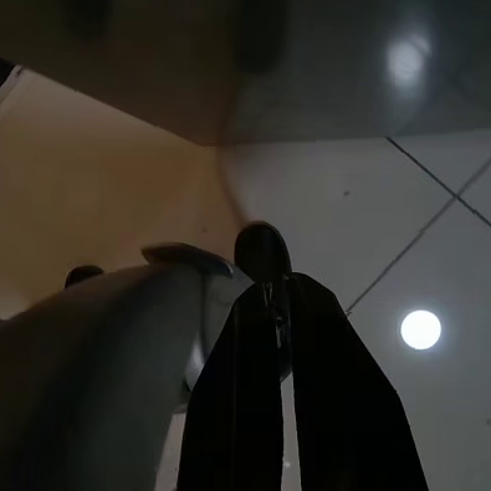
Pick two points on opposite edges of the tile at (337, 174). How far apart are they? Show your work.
Real span: about 15.5 cm
Opposite edges: (283, 233), (370, 139)
Span in the image = sqrt((370 - 283)^2 + (233 - 139)^2) = 128 px
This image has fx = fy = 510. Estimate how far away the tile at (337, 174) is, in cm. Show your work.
Depth = focal length * real span / span in the image = 510 * 15.5 / 128 = 61.8 cm
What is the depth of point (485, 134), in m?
0.585
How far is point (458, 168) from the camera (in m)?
0.589
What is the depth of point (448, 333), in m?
0.569
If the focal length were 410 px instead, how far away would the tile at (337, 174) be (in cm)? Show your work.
Depth = focal length * real span / span in the image = 410 * 15.5 / 128 = 49.6 cm
